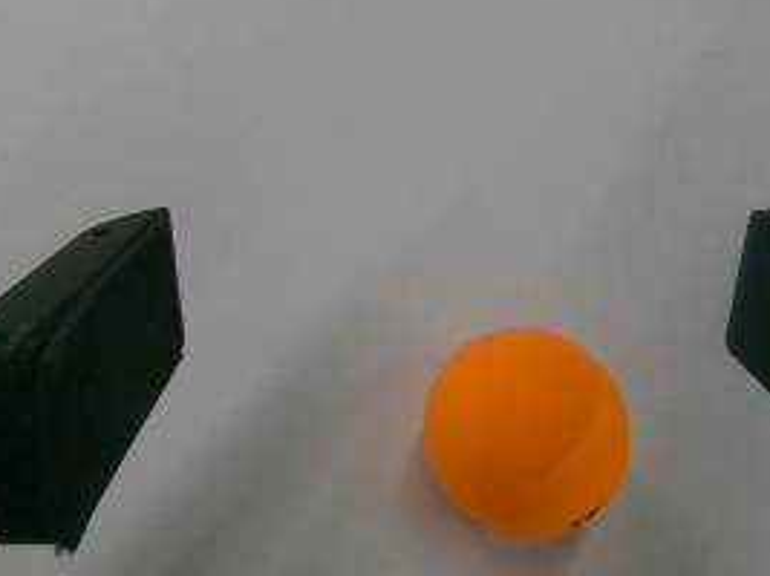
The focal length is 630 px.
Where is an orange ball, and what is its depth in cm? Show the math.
Pixel: (526, 436)
Edge pixels: (526, 329), (526, 534)
Apparent size = 534 - 329 = 205 px
Physical size ≈ 3.7 cm
Distance from the camera = focal length × physical size / apparent size = 630 × 3.7 / 205 = 11.4 cm
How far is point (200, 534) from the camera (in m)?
0.123
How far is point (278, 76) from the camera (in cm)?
19.6
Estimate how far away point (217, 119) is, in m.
0.182
